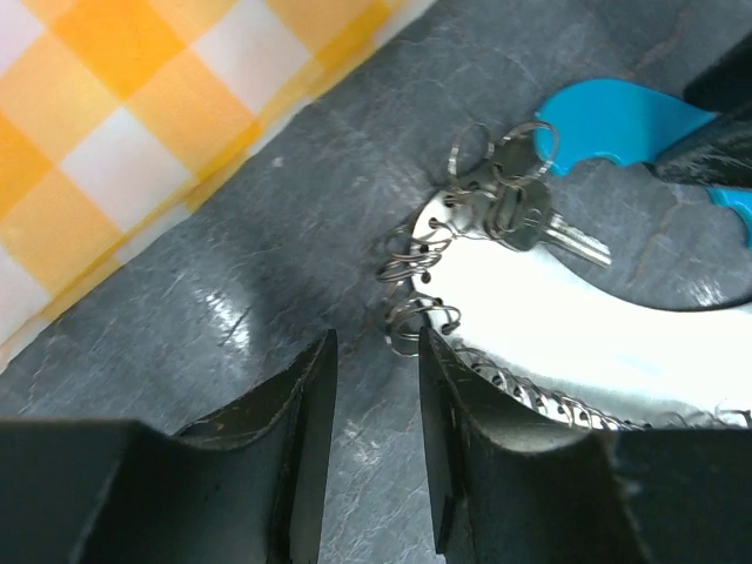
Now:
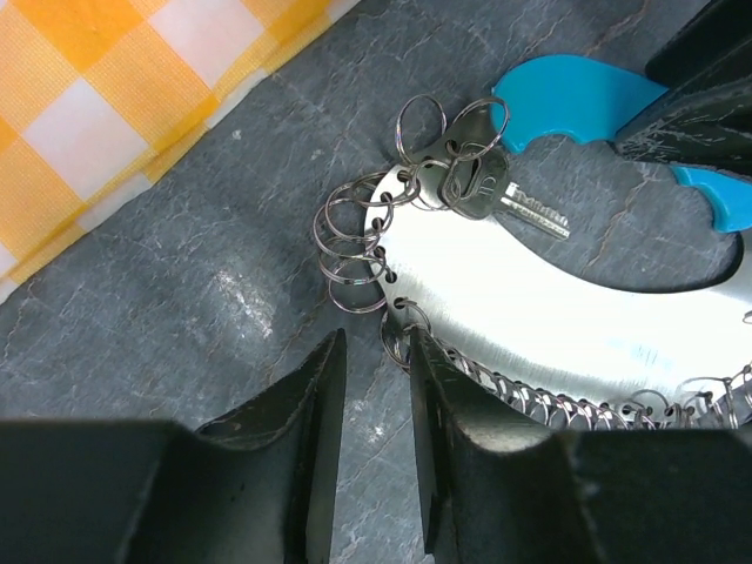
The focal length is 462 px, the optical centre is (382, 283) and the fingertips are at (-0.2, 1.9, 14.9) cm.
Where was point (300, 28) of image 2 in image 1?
[346, 55]
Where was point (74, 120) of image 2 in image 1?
[114, 149]
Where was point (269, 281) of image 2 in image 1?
[310, 312]
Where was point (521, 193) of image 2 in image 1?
[563, 222]
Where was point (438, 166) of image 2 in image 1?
[485, 193]
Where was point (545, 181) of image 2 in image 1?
[584, 205]
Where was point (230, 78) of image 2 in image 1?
[274, 105]
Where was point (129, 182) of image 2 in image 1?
[169, 213]
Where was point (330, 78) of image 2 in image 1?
[373, 104]
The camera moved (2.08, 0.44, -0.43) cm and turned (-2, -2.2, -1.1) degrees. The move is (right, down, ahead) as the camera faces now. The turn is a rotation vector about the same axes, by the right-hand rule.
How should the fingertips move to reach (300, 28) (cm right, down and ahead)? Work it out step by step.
Match in image 1: (346, 55)
Lens distortion: small
Without the rotation = (346, 55) rotated by (2, 2.2, 1.1) degrees = (368, 35)
Disparity in x = 368 − 300 = 68 px
Pixels from centre = 368 − 382 = -14 px
Depth = (focal length × move right − pixels from centre × move ahead) / disparity = (462 × 2.08 − (-14) × (-0.43)) / 68 = (960.96 − 6.02) / 68 = 954.94 / 68 = 14.0 cm
Right of the camera = (x − centre x) × depth / focal length = (300 − 382) × 14.0 / 462 = -2.5 cm
Down from the camera = (y − centre y) × depth / focal length = (28 − 283) × 14.0 / 462 = -7.7 cm
Offset = (right, down, depth) − fingertips = (-2.5, -7.7, 14.0) − (-0.2, 1.9, 14.9) = (-2.3, -9.6, -0.9) cm
Between the fingers? no
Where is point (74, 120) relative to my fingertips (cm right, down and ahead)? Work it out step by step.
Match in image 1: (114, 149)
Lens distortion: small
Without the rotation = (114, 149) rotated by (2, 2.2, 1.1) degrees = (137, 129)
Disparity in x = 137 − 74 = 63 px
Pixels from centre = 137 − 382 = -245 px
Depth = (focal length × move right − pixels from centre × move ahead) / disparity = (462 × 2.08 − (-245) × (-0.43)) / 63 = (960.96 − 105.35) / 63 = 855.61 / 63 = 13.6 cm
Right of the camera ≈ -9.2 cm
Down from the camera ≈ -4.9 cm
Offset = (right, down, depth) − fingertips = (-9.2, -4.9, 13.6) − (-0.2, 1.9, 14.9) = (-9.0, -6.8, -1.3) cm
Between the fingers? no
